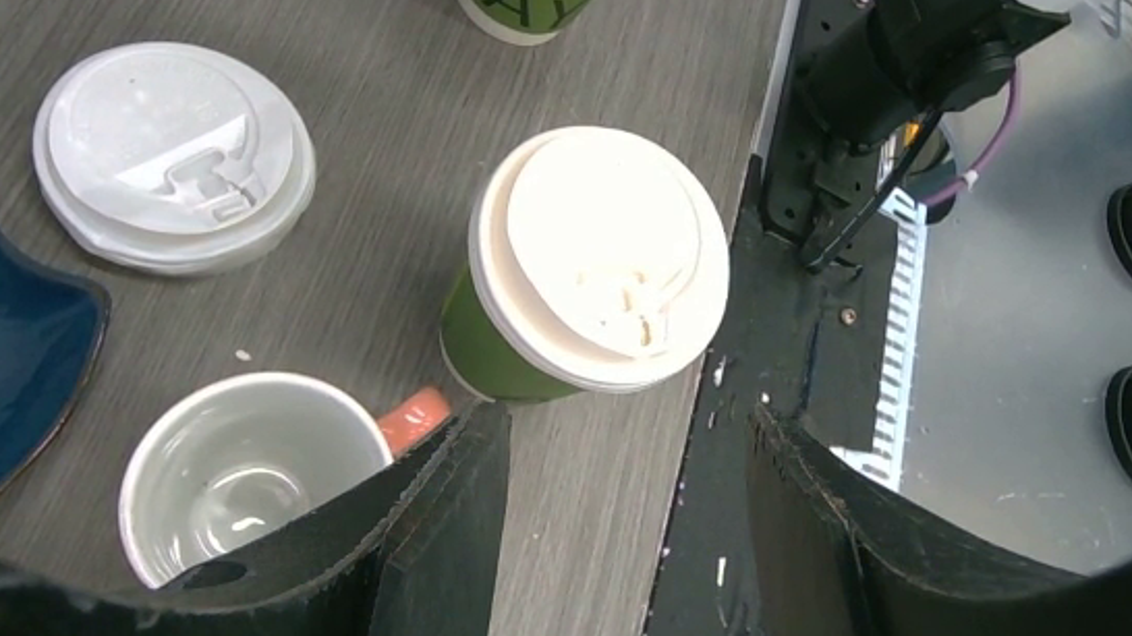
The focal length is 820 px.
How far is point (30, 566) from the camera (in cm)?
26.0
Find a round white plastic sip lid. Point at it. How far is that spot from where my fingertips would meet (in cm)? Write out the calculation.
Where the fingertips would meet: pixel (624, 419), depth ≈ 14.9 cm
Round white plastic sip lid: pixel (173, 154), depth ≈ 28.7 cm
Ahead = object depth - fingertip depth = 28.7 - 14.9 = 13.8 cm
Right of the fingertips ≈ -16.4 cm
Down from the fingertips ≈ -7.7 cm
Distance = √(ahead² + right² + down²) = √(13.8² + (-16.4)² + (-7.7)²) = 22.8 cm
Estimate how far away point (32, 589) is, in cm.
3.7
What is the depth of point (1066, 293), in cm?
54.7
